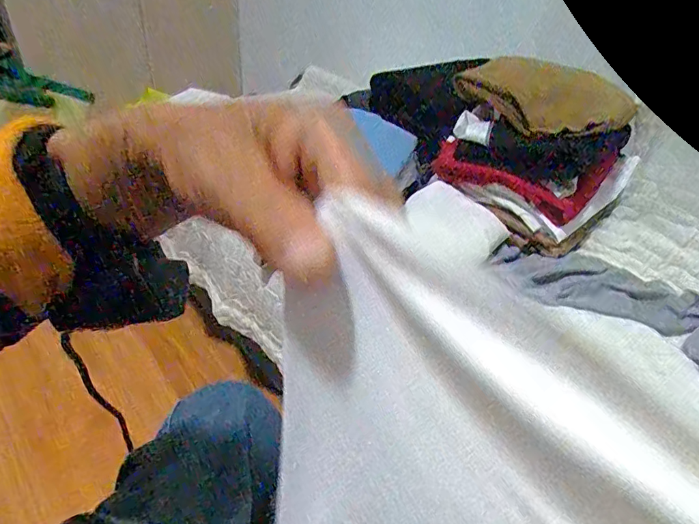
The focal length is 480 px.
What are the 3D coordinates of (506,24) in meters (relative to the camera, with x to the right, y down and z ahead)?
(0.272, -0.413, 0.829)

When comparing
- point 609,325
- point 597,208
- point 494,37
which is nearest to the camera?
point 609,325

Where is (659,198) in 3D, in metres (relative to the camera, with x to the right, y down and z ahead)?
(0.470, -0.097, 0.725)

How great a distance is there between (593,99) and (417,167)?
0.914 feet

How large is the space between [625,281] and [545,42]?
473 mm

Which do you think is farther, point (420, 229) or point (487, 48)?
point (487, 48)

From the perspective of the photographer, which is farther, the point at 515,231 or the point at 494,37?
the point at 494,37

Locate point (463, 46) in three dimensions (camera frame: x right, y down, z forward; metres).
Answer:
(0.195, -0.367, 0.813)

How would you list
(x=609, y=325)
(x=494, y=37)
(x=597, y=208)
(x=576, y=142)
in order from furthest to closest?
(x=494, y=37), (x=597, y=208), (x=576, y=142), (x=609, y=325)

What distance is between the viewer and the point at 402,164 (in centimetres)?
81.0

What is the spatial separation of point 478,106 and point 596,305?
341 millimetres

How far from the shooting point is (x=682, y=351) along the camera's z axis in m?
0.600

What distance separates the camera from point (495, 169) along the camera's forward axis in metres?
0.745

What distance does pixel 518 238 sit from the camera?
754 mm

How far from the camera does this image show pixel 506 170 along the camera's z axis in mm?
739

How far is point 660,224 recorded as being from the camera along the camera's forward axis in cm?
72.2

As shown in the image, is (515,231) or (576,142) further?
(515,231)

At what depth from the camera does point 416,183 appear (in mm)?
818

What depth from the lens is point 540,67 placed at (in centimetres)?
67.1

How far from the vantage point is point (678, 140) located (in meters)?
0.721

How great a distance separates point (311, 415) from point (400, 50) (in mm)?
696

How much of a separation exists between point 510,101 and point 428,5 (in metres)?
0.194
